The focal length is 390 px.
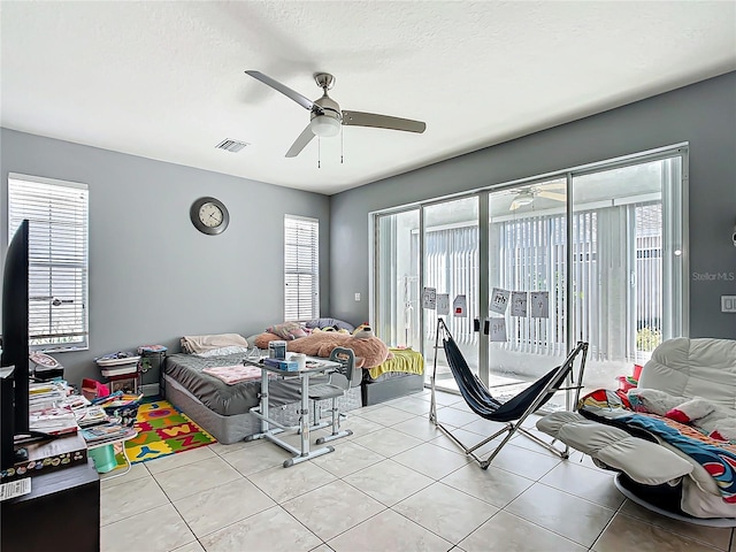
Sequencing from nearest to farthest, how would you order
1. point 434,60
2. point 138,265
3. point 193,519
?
point 193,519 → point 434,60 → point 138,265

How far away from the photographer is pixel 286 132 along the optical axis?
3.92 m

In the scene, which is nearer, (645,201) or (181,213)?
(645,201)

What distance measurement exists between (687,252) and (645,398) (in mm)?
1229

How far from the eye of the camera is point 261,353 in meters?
4.82

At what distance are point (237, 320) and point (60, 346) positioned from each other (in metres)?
1.96

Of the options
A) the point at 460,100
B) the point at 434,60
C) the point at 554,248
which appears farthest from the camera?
the point at 554,248

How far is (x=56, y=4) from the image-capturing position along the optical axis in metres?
2.16

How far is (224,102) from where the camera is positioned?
130 inches

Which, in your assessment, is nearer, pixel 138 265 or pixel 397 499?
pixel 397 499

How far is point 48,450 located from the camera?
1478mm

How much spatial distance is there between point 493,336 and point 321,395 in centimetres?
216

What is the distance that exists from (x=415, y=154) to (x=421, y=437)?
3115 millimetres

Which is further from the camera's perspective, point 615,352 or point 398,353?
point 398,353

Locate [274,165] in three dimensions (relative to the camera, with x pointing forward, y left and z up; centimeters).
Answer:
(496, 119, 141)

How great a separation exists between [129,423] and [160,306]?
2084 mm

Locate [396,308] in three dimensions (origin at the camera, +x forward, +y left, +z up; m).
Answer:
(5.66, -0.41, -0.48)

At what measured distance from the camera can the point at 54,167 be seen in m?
4.10

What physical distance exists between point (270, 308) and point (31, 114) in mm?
3393

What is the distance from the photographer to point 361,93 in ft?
10.3

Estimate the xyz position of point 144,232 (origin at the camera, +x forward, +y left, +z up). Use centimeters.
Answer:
(468, 268, 52)

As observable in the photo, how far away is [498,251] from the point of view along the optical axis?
14.4 feet

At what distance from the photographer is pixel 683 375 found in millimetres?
2752
